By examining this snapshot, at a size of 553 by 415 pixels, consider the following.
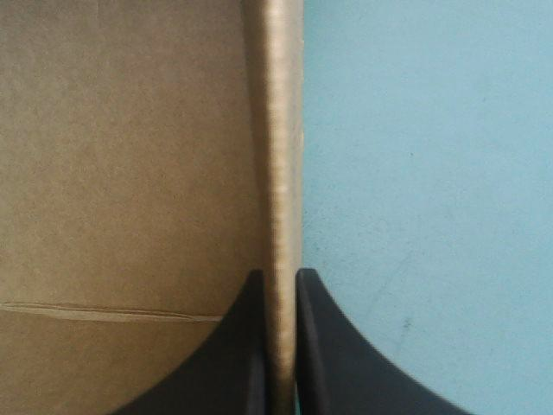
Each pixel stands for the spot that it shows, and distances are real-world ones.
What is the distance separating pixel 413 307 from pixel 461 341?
4.5 cm

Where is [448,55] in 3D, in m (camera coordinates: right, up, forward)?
(0.166, 0.127, 0.416)

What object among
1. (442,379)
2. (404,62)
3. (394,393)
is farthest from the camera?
(404,62)

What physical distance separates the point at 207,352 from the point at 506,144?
0.39m

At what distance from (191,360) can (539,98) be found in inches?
17.21

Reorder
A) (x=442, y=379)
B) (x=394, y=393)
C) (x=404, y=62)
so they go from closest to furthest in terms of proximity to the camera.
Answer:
1. (x=394, y=393)
2. (x=442, y=379)
3. (x=404, y=62)

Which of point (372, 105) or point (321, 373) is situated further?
point (372, 105)

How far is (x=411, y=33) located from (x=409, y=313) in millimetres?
265

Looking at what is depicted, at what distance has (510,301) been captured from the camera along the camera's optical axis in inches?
14.10

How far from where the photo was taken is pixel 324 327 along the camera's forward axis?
0.09m

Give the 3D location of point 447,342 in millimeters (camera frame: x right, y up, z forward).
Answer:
(139, -126, 349)

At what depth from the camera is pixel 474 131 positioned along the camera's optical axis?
39.6 centimetres

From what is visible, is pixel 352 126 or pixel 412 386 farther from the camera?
pixel 352 126

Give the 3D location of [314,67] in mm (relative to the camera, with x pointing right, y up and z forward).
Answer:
(37, 115, 412)

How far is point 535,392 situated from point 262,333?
0.35 metres

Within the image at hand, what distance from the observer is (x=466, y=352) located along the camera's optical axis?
0.35 m

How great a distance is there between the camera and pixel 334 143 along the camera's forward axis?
392mm

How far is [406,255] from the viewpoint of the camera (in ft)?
1.20

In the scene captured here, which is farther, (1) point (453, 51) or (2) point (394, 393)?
(1) point (453, 51)

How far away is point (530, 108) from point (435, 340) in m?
0.23

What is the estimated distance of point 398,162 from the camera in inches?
15.25

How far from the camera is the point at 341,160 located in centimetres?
38.8

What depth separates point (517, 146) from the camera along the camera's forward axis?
39.3cm
